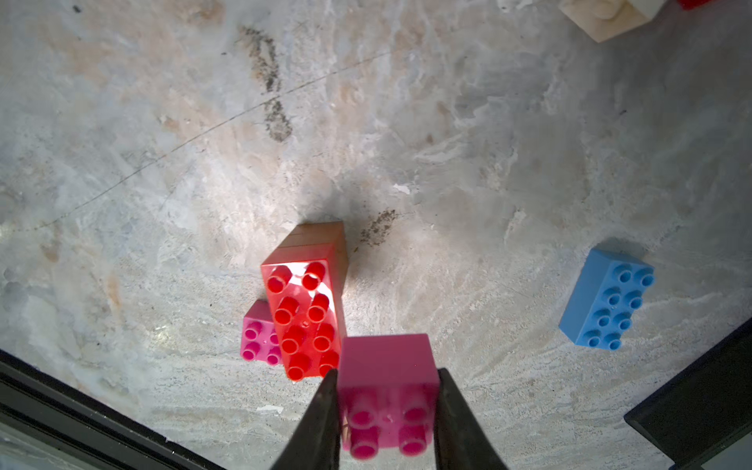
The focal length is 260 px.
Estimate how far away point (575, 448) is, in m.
0.250
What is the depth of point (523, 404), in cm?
23.0
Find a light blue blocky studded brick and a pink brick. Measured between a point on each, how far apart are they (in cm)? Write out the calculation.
Light blue blocky studded brick: at (615, 281), depth ≈ 17.5 cm
Pink brick: at (387, 379), depth ≈ 8.3 cm
Difference in the image plane ≈ 15.3 cm
Depth difference = 17.5 - 8.3 = 9.2 cm
Distance = √(difference in the image plane² + depth difference²) = √(15.3² + 9.2²) = 17.9 cm
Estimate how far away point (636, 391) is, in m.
0.231
